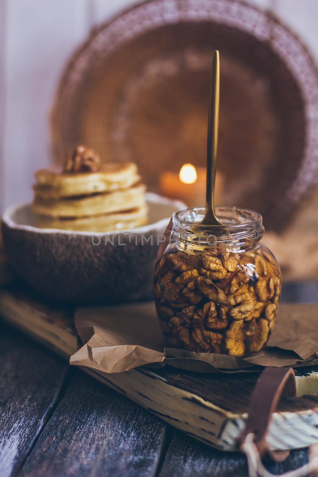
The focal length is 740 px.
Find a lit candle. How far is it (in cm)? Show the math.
Position in the image: (189, 185)
Endpoints: (159, 182), (222, 189)
Size in the image = √((222 − 159)² + (189 − 182)²) = 63 px
Physical size ≈ 6.6 cm
Distance from the camera = focal length × physical size / size in the image = 740 × 6.6 / 63 = 77.5 cm
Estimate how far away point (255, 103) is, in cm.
88.2
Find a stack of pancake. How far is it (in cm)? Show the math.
Position in the image: (90, 195)
Endpoints: (35, 193), (144, 196)
Size in the image = √((144 − 35)² + (196 − 193)²) = 109 px
Physical size ≈ 8.8 cm
Distance from the camera = focal length × physical size / size in the image = 740 × 8.8 / 109 = 59.7 cm
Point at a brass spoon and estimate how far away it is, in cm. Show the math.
Position in the image: (211, 147)
Endpoints: (200, 234), (217, 51)
Size in the image = √((217 − 200)² + (234 − 51)²) = 184 px
Physical size ≈ 12.3 cm
Distance from the camera = focal length × physical size / size in the image = 740 × 12.3 / 184 = 49.5 cm
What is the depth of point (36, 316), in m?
0.602
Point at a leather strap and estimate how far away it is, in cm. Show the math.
Position in the image: (267, 406)
Endpoints: (260, 455), (278, 368)
Size in the image = √((278 − 260)² + (455 − 368)²) = 89 px
Physical size ≈ 5.3 cm
Distance from the camera = focal length × physical size / size in the image = 740 × 5.3 / 89 = 44.1 cm
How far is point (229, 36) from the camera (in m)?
0.856
